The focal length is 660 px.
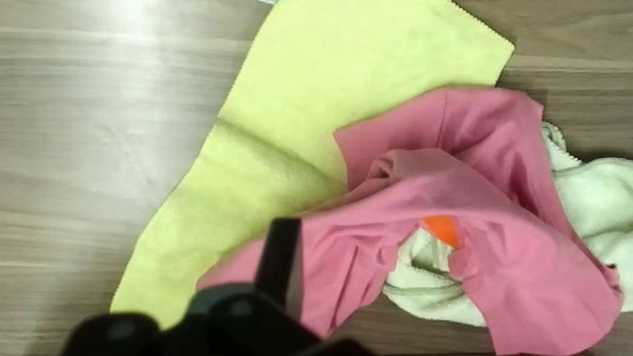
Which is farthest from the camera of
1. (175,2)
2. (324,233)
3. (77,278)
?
(77,278)

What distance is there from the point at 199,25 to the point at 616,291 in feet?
1.15

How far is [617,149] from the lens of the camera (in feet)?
1.54

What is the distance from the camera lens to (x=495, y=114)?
0.44 meters

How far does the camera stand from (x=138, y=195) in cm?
50.3

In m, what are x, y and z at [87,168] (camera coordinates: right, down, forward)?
(-0.167, -0.007, 0.498)

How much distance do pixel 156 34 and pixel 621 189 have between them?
347 mm

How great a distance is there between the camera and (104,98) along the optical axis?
1.573 ft

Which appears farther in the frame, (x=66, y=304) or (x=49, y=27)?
(x=66, y=304)

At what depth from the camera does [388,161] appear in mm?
411

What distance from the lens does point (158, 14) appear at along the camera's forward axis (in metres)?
0.46

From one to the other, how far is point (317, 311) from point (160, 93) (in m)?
0.19

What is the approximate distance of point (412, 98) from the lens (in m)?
0.45

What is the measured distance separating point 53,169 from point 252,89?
0.16 meters

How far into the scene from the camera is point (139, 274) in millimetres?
512

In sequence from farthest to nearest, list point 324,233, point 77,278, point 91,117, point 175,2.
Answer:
point 77,278, point 91,117, point 175,2, point 324,233

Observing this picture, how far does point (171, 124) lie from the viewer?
1.586 feet

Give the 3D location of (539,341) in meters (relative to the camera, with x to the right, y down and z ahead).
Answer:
(0.164, 0.120, 0.483)

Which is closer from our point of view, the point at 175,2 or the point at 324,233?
the point at 324,233

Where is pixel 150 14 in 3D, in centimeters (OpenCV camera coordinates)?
(-11.3, -11.3, 45.8)

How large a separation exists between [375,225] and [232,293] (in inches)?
11.53

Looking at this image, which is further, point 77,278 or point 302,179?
point 77,278

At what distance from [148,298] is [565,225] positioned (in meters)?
0.31
